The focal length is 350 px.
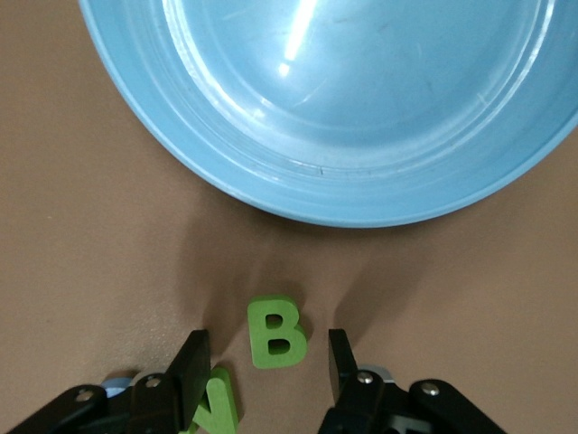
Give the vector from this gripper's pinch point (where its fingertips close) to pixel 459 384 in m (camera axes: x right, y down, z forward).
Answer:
(0.091, 0.019, 0.001)

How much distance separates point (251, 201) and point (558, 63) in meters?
0.130

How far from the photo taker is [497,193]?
15.4cm

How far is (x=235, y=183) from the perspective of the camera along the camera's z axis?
126 mm

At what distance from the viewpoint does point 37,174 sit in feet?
0.494

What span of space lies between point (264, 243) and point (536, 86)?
0.419 ft

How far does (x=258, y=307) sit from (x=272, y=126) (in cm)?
7.6

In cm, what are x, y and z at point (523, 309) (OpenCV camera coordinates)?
(10.8, 4.2, 16.1)

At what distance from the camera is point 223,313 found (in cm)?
15.9

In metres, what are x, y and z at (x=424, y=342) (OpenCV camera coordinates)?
(0.062, 0.058, 0.162)

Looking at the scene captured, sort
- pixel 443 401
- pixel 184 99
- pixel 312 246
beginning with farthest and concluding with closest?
pixel 312 246 → pixel 184 99 → pixel 443 401

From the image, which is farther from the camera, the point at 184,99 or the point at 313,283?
the point at 313,283

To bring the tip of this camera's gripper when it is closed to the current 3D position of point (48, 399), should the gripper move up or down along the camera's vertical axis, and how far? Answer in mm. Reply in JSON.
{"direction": "down", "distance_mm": 25}

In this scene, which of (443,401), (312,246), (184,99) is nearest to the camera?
(443,401)

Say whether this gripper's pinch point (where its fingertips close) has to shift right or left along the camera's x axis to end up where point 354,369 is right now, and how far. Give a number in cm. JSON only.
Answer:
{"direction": "right", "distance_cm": 3.3}

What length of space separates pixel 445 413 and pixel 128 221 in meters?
0.138

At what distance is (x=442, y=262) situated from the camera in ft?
0.516

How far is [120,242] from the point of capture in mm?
155

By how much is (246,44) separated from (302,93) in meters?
0.030

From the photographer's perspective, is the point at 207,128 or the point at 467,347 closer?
the point at 207,128

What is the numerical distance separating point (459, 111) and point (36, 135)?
179 mm

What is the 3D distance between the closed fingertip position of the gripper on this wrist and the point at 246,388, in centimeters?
2.3

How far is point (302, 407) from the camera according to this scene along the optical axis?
16.6 cm

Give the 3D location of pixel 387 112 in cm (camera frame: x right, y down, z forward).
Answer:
(4.0, -4.4, 14.4)

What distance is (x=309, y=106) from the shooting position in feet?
0.472

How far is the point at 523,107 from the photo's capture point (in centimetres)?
13.8

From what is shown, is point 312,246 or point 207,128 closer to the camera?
point 207,128
